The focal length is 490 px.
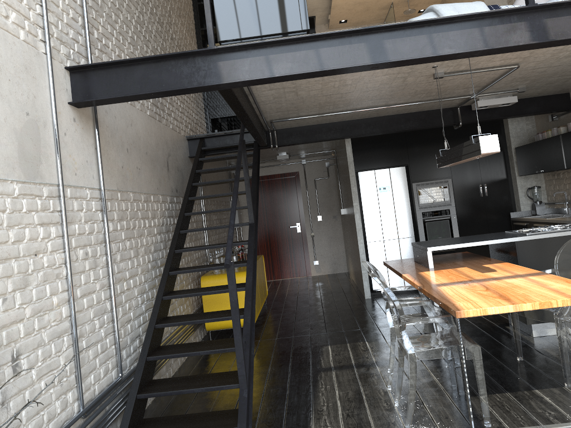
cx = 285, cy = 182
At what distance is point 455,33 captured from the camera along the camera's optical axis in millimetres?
3132

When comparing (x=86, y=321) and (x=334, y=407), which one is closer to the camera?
(x=86, y=321)

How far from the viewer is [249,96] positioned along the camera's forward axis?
4.46 metres

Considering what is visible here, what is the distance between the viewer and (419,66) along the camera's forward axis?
4.12 metres

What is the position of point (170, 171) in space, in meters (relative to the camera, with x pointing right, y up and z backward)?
(-1.26, 0.11, -5.42)

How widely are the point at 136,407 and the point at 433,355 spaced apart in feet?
6.18

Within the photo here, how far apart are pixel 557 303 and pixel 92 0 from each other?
380 centimetres

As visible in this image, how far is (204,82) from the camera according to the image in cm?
318

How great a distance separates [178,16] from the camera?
22.4 ft

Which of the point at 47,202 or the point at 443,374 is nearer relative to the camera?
the point at 47,202

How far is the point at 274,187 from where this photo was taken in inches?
414

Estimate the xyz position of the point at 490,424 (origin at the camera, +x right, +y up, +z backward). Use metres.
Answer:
(1.21, -1.44, -2.92)

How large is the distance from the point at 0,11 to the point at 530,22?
121 inches

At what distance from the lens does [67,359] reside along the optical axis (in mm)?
2764

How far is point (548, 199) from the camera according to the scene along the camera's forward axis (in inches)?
280

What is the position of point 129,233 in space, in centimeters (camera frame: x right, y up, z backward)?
(-125, -41, -395)

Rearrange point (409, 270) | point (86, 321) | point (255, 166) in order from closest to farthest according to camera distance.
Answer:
point (86, 321) < point (409, 270) < point (255, 166)

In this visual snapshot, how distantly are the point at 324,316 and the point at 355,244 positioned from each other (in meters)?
1.65

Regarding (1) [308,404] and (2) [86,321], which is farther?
(1) [308,404]

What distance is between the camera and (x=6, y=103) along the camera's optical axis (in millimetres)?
2482

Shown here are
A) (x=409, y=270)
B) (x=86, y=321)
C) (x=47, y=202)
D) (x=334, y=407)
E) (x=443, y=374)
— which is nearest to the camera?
(x=47, y=202)

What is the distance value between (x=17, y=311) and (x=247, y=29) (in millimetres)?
2104

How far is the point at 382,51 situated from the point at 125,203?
7.54ft
